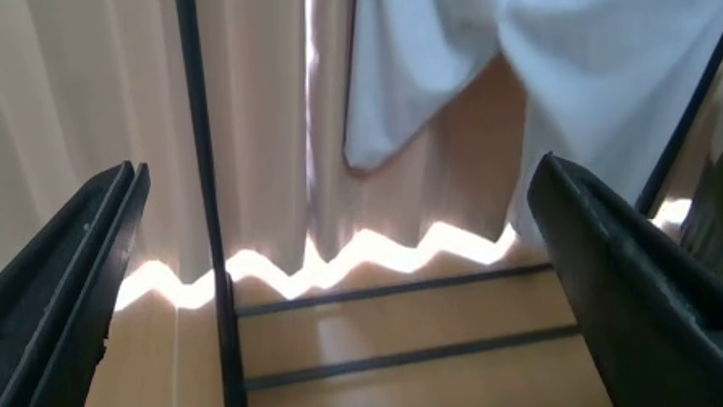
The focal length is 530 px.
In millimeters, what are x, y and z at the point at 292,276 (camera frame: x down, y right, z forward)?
(149, -145, 1084)

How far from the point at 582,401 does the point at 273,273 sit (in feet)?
1.980

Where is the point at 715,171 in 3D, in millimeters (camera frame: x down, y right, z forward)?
(-51, 543, 888)

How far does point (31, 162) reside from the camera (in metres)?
0.828

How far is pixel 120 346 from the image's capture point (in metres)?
0.975

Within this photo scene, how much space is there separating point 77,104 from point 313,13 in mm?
390

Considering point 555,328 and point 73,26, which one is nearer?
point 73,26

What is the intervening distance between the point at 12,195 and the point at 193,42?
0.487 meters

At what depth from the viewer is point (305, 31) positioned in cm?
77.9

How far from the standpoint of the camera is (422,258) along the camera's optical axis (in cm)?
114.0

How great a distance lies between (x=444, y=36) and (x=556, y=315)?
24.61 inches

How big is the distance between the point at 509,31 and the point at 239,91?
41.4 cm

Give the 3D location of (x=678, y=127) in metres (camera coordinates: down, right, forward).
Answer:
(-0.100, 0.410, 0.743)

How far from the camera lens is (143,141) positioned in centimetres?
85.4

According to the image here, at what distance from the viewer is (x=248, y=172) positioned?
94.2 centimetres

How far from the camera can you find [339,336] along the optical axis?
100.8 cm

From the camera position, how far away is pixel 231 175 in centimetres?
92.0

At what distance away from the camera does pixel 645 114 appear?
26.28 inches

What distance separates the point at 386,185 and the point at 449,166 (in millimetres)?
127

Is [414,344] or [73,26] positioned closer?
[73,26]
